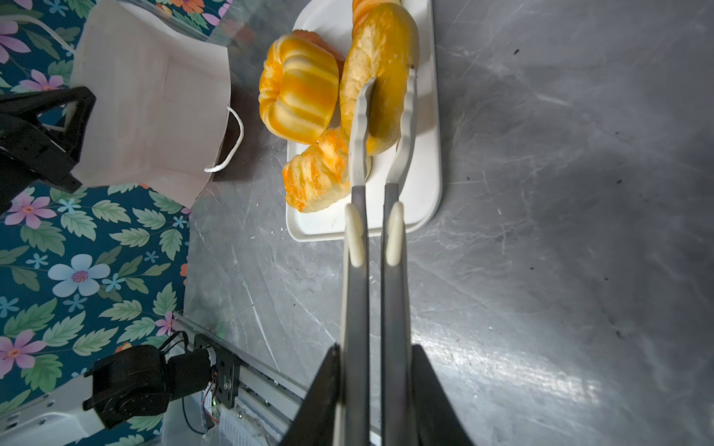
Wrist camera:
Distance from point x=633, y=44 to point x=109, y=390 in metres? 0.622 m.
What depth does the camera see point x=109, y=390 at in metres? 0.336 m.
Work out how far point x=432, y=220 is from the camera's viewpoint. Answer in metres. 0.213 m.
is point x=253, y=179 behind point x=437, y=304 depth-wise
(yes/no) Yes.
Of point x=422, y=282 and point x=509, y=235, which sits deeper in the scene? Point x=422, y=282.
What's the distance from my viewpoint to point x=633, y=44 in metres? 0.142 m.
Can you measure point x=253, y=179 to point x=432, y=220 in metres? 0.352 m.
